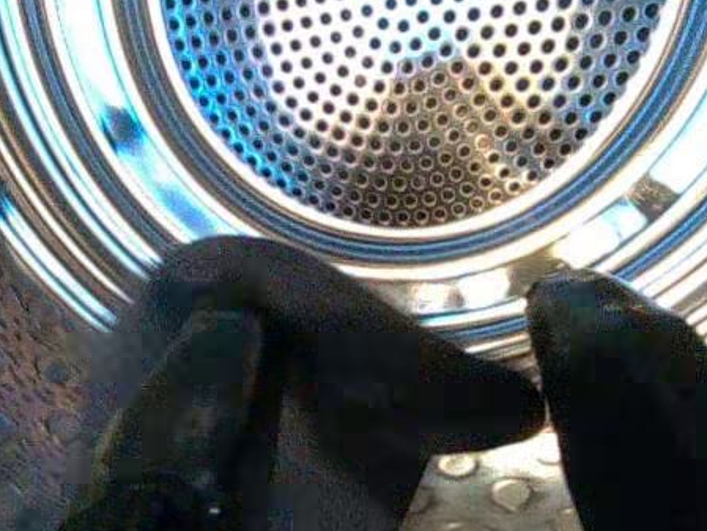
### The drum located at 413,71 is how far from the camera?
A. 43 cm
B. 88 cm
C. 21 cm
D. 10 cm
A.

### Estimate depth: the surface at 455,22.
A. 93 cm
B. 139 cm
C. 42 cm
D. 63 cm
C.

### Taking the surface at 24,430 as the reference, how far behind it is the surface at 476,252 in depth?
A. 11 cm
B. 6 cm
A.

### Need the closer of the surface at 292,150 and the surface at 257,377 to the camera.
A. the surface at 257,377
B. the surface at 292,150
A.

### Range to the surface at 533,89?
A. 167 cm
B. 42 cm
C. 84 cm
B.

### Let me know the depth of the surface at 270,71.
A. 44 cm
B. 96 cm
A.

